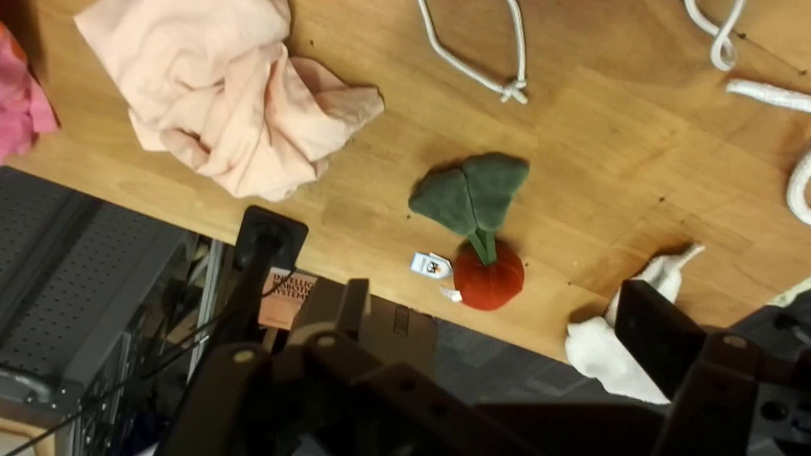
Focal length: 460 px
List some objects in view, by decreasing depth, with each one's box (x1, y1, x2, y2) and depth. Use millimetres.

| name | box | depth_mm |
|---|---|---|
| orange book | [259, 268, 317, 330] | 1189 |
| white cloth | [565, 244, 705, 404] | 615 |
| red plush cherry toy | [454, 242, 525, 310] | 513 |
| pink cloth | [0, 23, 58, 164] | 475 |
| peach cloth | [75, 0, 383, 201] | 425 |
| white rope | [418, 0, 528, 104] | 415 |
| white rope | [684, 0, 746, 72] | 386 |

